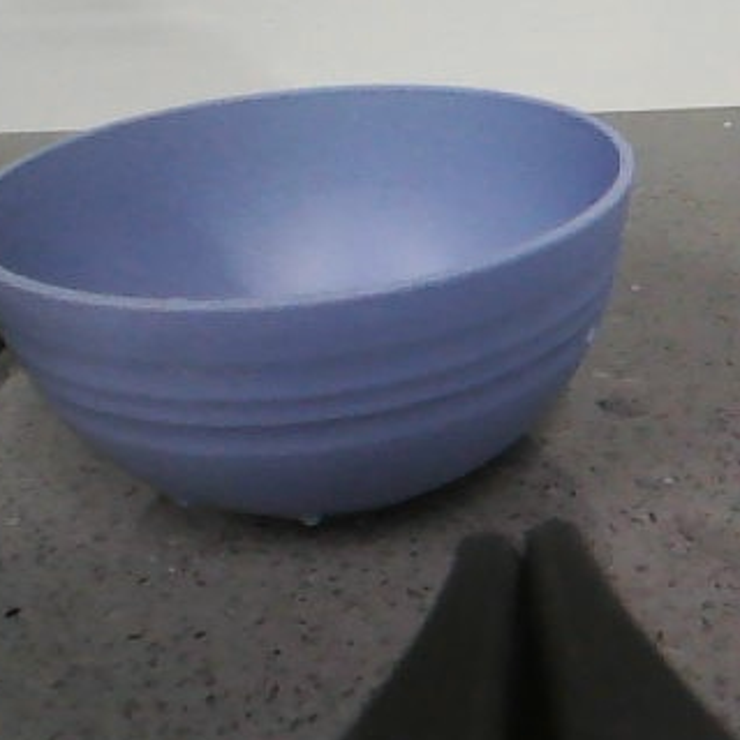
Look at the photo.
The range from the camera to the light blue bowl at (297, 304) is 19.1 cm.
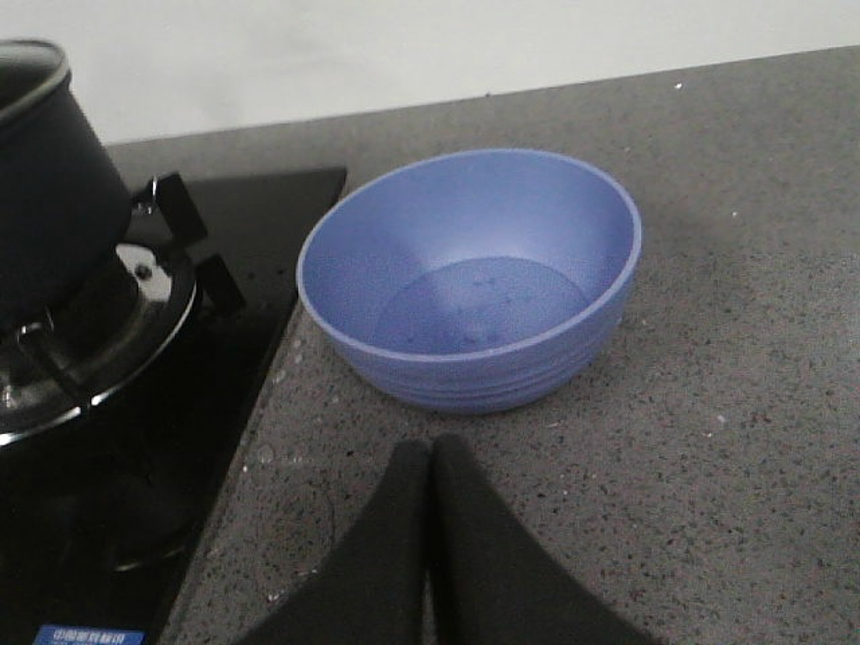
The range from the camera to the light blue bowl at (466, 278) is 35.0 cm.
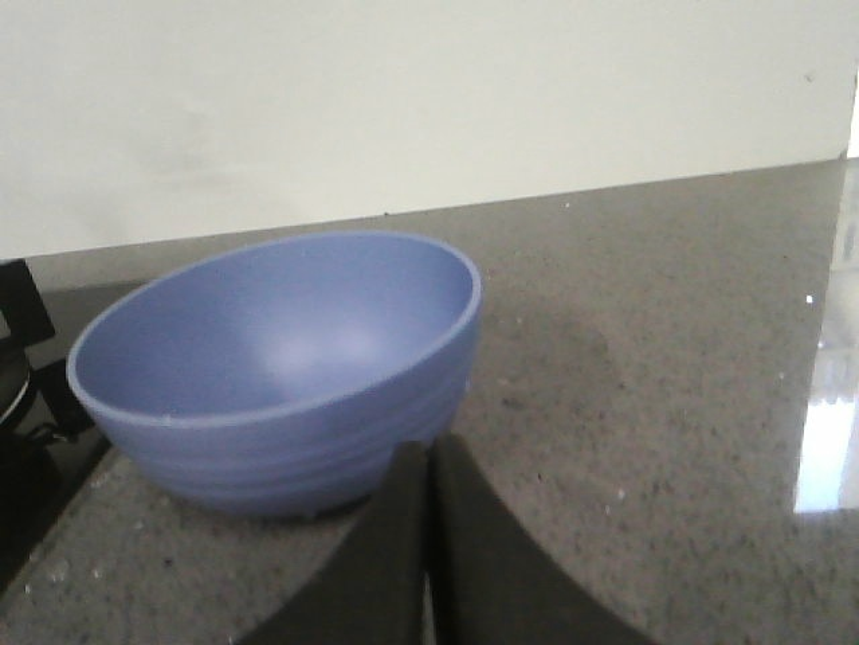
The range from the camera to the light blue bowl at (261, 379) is 30.4 cm.
